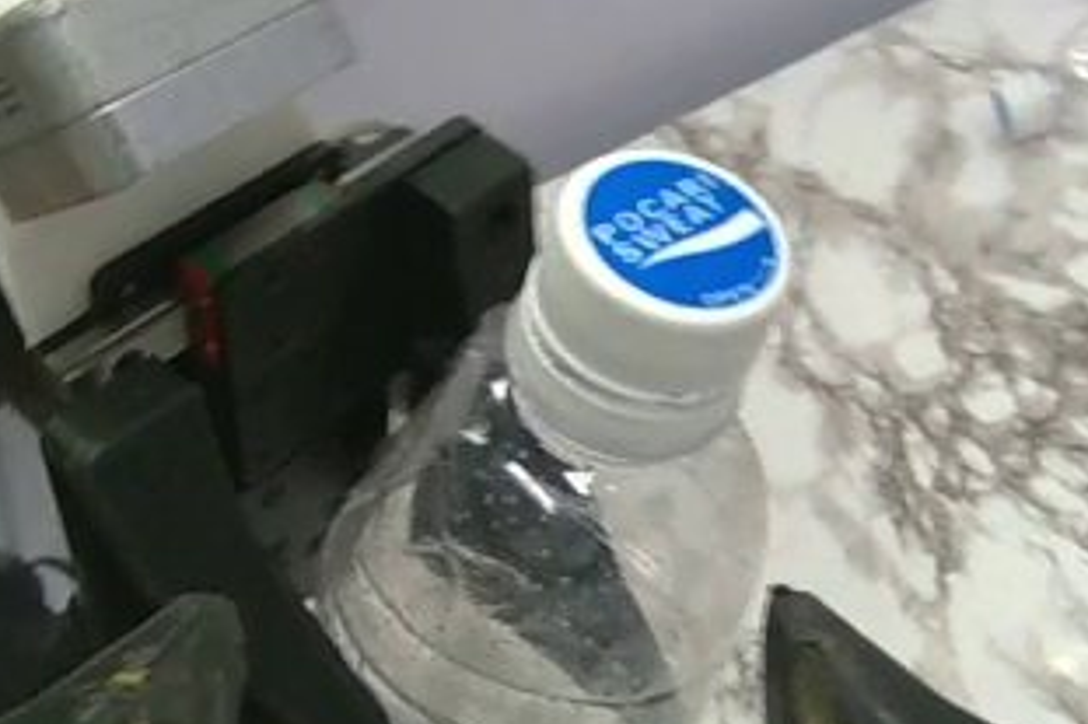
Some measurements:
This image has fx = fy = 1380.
the white cap near [655, 288] width (real): 2.9 cm
closest between the white cap near [655, 288] and the bottle near [537, 585]: the white cap
